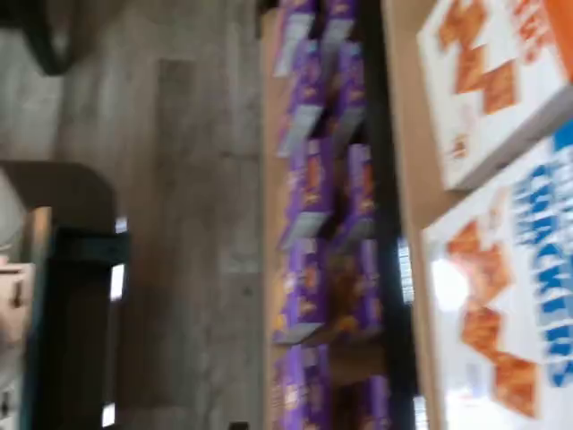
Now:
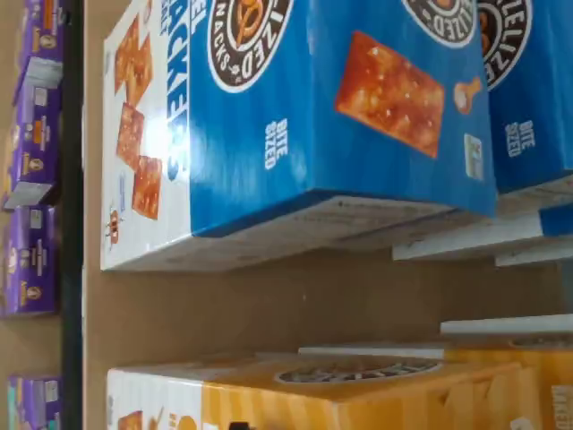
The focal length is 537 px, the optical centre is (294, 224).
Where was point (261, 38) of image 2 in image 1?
out of view
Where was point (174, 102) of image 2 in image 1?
[553, 313]
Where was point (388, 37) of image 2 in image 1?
out of view
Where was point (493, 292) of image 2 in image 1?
out of view
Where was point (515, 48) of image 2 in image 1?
out of view
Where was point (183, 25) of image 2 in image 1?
[553, 244]
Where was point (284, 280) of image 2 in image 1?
out of view
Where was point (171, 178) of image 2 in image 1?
[561, 385]
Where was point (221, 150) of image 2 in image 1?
out of view
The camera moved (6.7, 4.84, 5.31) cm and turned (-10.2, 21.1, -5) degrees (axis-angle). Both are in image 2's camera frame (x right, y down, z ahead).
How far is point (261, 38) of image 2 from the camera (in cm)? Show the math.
Same point in image 1: out of view, so can't triangulate
Depth: about 16.7 cm
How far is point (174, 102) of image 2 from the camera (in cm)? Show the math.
Same point in image 1: (553, 313)
Lens distortion: small
With the camera's turn undone = (553, 313) rotated by (10.2, -21.1, 5) degrees = (332, 224)
Shift in x = 332 - 174 = 158 px
Pixels from centre = 332 - 294 = 38 px
Depth = (focal length * move right - pixels from centre * move ahead) / shift = (537 * 6.7 - 38 * 5.31) / 158 = (3597.9 - 201.78) / 158 = 3396.12 / 158 = 21.5 cm
